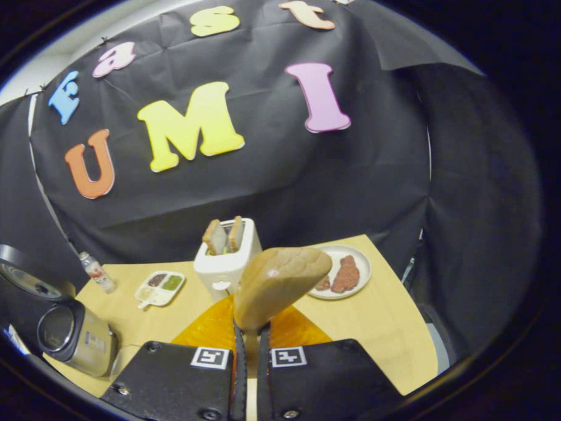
[request] Relative to the camera, is the spot at pixel column 376, row 142 farther off than the spot at pixel column 214, row 267?
[reply] Yes.
[request] So which is further, the spot at pixel column 217, row 243 or the spot at pixel column 91, row 248?
[reply] The spot at pixel column 91, row 248.
[request] I'd like the distance from the camera to the spot at pixel column 365, row 302. Report lengths in cm.
[reply] 37.9 centimeters.
[request] Judging from the image, how far is the spot at pixel column 209, row 231 from the spot at pixel column 91, row 248? Report lengths in cm.
[reply] 85.7 centimeters.
[request] What distance separates the spot at pixel column 209, row 231 from the camera? Report lengths in cm.
[reply] 44.5 centimeters.
